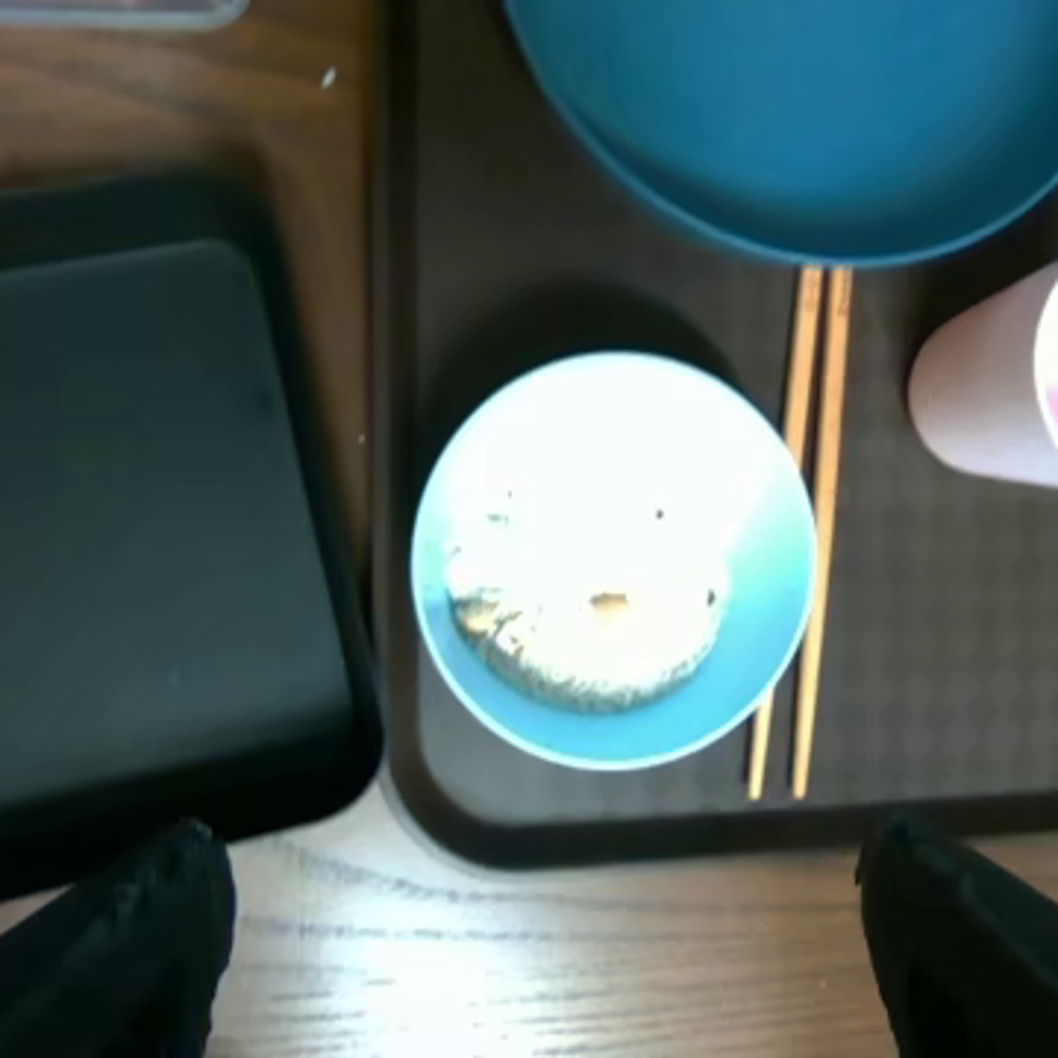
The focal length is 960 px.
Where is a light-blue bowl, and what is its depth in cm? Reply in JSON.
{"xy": [612, 424], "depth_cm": 29.7}
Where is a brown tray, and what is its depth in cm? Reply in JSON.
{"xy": [1006, 674], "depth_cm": 35.3}
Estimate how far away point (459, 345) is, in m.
0.314
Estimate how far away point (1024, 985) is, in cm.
6.6
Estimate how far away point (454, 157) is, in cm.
31.2
